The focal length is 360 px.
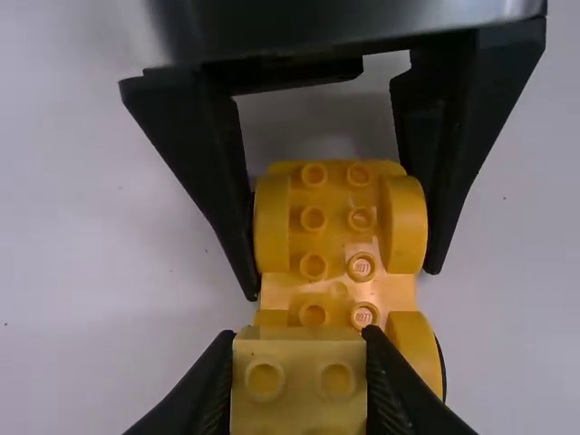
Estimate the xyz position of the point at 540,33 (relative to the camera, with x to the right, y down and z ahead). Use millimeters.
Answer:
(55, -43, 80)

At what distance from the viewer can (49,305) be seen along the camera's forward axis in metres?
0.137

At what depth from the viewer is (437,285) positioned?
5.40 inches

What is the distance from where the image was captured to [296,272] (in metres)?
0.115

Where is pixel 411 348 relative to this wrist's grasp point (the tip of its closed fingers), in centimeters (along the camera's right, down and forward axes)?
(3.2, 0.2, 0.6)

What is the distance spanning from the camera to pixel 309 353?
8.6 centimetres

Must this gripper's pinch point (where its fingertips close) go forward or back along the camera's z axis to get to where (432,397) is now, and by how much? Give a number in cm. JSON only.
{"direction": "back", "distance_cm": 3.5}

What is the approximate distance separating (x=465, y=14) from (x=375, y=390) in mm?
84

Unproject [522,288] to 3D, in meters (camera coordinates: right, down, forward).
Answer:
(0.087, 0.026, 0.136)

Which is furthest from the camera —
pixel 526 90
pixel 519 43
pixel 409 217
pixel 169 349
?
pixel 526 90

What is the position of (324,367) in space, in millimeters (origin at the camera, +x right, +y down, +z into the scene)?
(7, 35, 85)

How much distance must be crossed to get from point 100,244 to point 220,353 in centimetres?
9.5

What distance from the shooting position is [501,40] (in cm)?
8.0

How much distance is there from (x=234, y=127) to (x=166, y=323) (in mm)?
78

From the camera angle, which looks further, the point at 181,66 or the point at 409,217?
the point at 409,217

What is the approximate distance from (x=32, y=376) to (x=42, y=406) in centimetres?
1.1

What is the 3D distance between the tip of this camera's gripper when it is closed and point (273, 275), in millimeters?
28

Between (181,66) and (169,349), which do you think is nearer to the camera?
(181,66)

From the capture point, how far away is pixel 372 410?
8.0cm

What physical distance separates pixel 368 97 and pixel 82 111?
133mm

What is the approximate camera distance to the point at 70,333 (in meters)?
0.133

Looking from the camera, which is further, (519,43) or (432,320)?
(432,320)

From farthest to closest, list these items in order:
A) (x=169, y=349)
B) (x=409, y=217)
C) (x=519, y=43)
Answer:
1. (x=169, y=349)
2. (x=409, y=217)
3. (x=519, y=43)

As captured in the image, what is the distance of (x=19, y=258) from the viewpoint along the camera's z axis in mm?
143

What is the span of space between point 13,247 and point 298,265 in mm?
121

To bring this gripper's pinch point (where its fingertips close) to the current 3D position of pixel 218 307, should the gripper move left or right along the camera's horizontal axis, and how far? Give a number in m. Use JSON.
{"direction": "left", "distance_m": 0.031}

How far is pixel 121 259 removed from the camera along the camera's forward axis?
14.2 centimetres
